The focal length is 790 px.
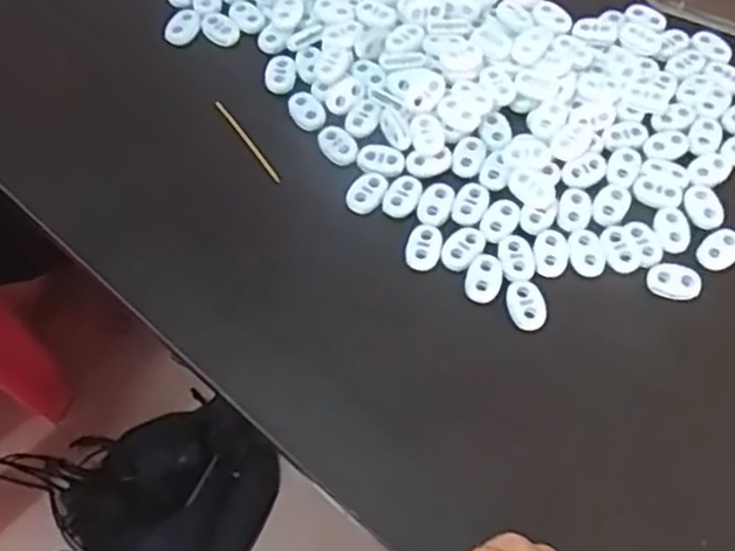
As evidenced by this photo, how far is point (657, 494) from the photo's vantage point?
31.2 centimetres

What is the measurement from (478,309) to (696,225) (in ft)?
0.36

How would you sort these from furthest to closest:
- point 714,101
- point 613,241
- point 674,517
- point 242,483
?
point 242,483 → point 714,101 → point 613,241 → point 674,517

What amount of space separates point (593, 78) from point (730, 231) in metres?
0.10

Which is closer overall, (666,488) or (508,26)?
(666,488)

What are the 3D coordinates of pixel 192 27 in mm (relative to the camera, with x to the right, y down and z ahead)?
(-92, -131, 418)

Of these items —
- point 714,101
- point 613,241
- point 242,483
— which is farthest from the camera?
point 242,483

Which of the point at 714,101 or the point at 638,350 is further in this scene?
the point at 714,101

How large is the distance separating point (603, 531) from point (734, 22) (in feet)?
0.91

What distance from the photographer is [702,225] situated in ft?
1.16

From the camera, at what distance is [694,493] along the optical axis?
12.16 inches

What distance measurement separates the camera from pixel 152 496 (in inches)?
40.68

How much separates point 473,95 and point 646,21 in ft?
0.36

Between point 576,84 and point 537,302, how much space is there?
0.12 metres

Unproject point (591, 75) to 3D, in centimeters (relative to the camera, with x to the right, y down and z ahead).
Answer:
(11.2, -10.0, 38.6)

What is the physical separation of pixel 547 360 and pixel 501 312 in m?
0.03

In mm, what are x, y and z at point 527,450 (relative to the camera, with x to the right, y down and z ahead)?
(65, 72, 321)

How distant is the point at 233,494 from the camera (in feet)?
3.38

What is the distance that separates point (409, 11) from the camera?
407 millimetres

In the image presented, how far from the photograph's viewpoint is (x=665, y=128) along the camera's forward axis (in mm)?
379

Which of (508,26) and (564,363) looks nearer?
(564,363)

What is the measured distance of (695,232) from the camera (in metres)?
0.35

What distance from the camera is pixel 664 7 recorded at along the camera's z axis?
41.6 cm
